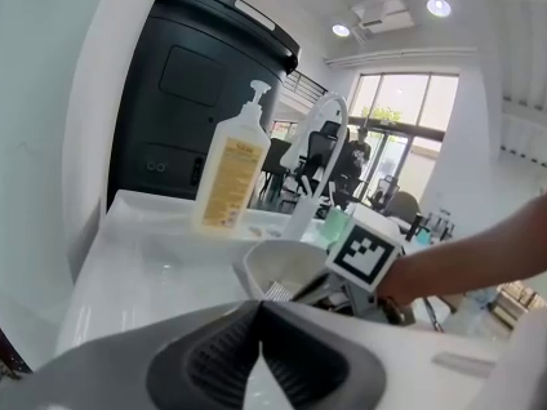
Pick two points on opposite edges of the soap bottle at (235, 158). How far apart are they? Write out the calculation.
Physical span ≈ 31.1 cm
Edge pixels: (210, 233), (261, 82)
Span in the image = sqrt((261 - 210)^2 + (233 - 82)^2) = 159 px
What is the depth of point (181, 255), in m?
0.367
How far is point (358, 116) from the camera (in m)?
5.594
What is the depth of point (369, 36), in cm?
435.0
